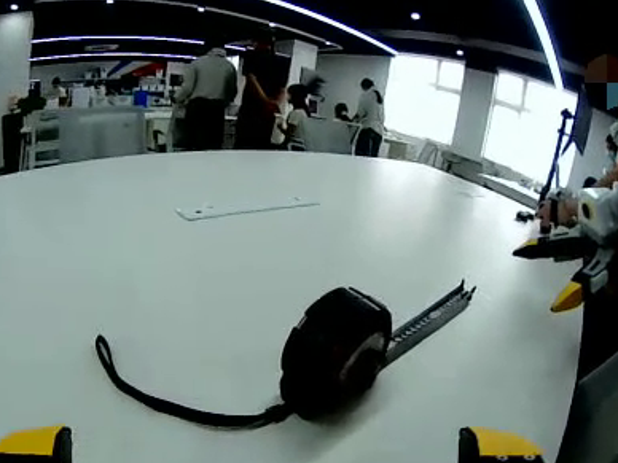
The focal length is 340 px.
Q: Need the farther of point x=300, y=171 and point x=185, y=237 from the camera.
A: point x=300, y=171
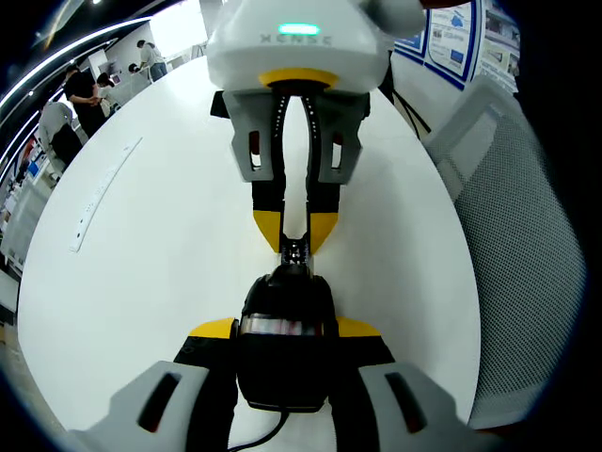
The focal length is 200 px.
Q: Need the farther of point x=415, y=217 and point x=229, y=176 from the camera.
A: point x=229, y=176
